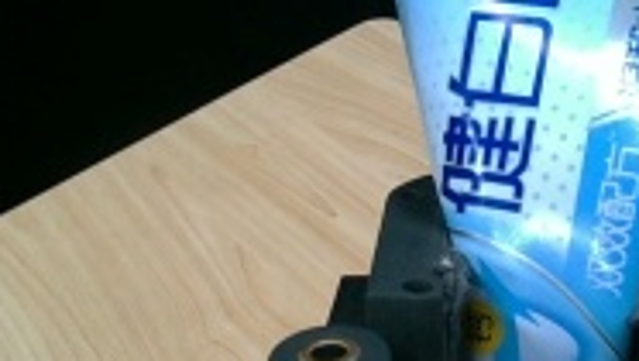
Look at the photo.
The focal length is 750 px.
How far apart are point (637, 118) and point (207, 204) in real space, point to point (millimetres)? Tell me briefly. A straight line from point (637, 118) to point (207, 204) would be 443mm long.
How far from the camera would you say point (262, 156) is (millimetres)? Tell me briefly. In this image, the depth of point (262, 156) is roughly 532mm.
How far is point (376, 180) away from point (517, 173) (millimetres)? Tell me briefly. The 3D distance between point (376, 180) and point (517, 173) comes to 407mm.
farther from camera: point (386, 355) or point (207, 204)? Tell me briefly. Out of point (386, 355) and point (207, 204), the one further from the camera is point (207, 204).
